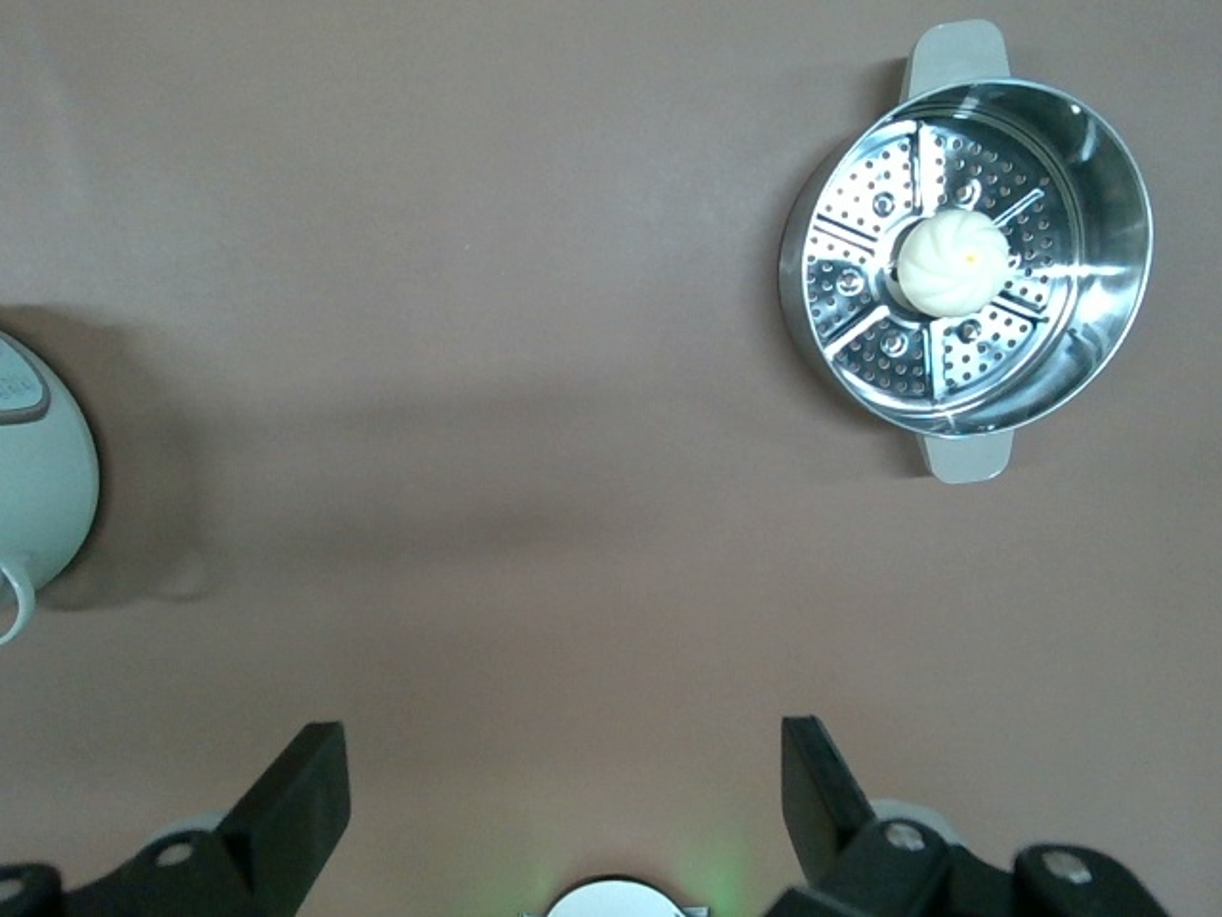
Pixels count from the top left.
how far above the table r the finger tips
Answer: 44.9 cm
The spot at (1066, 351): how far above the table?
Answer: 2.6 cm
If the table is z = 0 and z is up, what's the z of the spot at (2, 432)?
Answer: 11.1 cm
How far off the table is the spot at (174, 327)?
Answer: 0.0 cm
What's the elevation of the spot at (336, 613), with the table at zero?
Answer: 0.0 cm
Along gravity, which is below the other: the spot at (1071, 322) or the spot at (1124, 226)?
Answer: The spot at (1071, 322)
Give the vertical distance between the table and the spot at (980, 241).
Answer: 4.8 cm
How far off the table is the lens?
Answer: 59.5 cm
